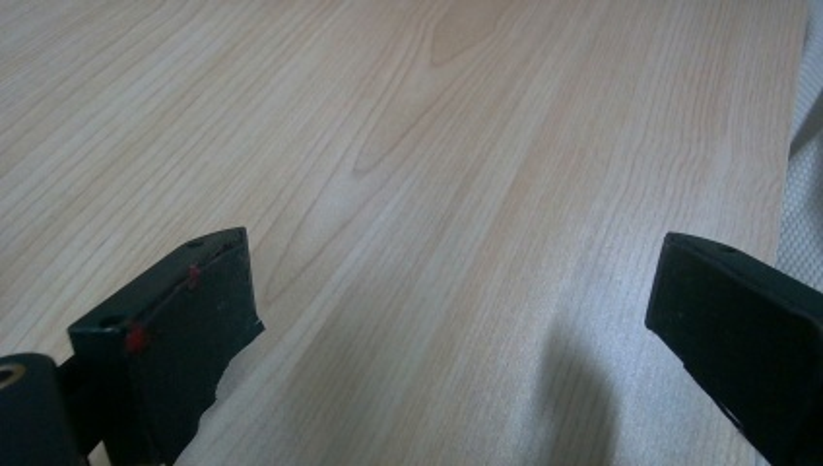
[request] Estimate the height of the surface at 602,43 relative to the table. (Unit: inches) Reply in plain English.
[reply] It's 0.0 inches up.
